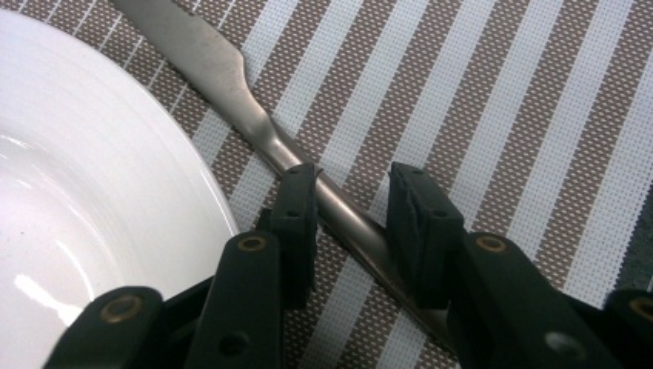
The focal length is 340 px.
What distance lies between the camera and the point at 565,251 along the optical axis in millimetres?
110

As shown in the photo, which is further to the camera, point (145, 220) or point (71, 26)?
point (71, 26)

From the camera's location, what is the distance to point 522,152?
0.115 m

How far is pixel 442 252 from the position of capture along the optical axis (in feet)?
0.239

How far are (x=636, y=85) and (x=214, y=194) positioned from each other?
14.4 cm

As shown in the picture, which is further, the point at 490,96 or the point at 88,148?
the point at 490,96

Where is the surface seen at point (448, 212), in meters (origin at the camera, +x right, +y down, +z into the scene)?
(0.027, 0.006, 0.073)

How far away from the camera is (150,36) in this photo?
0.411 ft

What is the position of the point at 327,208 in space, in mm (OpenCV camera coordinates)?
(0, 7, 100)

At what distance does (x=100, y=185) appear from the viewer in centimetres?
9.0

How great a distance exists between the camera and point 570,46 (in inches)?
4.66

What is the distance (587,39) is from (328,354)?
0.142m

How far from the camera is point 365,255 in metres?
0.104

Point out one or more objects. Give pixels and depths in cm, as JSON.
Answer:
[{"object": "knife", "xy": [254, 116], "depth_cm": 11.8}, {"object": "plate", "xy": [93, 191], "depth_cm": 9.2}]

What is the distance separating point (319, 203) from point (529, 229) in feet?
0.236

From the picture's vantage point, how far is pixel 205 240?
0.081 m
